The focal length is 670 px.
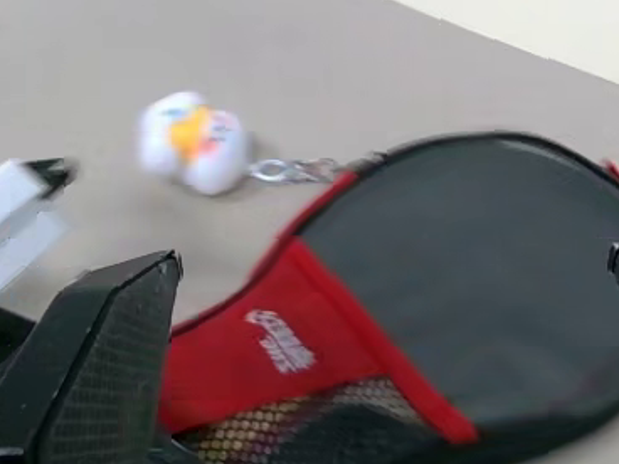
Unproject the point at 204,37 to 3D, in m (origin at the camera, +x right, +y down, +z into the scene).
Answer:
(-0.083, -0.154, 0.523)

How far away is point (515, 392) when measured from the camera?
0.907 feet

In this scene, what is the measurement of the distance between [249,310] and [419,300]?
0.08m

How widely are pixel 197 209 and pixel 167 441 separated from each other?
0.15m

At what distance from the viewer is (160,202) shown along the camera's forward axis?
375 mm

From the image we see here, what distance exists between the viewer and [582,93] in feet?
1.35

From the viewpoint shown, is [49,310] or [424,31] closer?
[49,310]

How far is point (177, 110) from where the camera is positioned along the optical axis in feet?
1.20

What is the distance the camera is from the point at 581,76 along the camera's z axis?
1.399ft

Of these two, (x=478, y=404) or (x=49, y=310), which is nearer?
(x=49, y=310)

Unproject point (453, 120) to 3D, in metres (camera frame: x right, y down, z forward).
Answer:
(0.087, -0.068, 0.399)

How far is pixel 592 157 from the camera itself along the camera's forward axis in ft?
1.21

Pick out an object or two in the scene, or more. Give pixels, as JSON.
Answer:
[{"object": "mesh panel", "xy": [298, 454]}]

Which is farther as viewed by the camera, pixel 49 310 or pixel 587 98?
pixel 587 98

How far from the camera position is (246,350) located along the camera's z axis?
0.29 metres

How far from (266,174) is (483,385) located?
0.556 feet

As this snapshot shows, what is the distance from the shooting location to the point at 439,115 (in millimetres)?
404

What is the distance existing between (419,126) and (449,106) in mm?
31
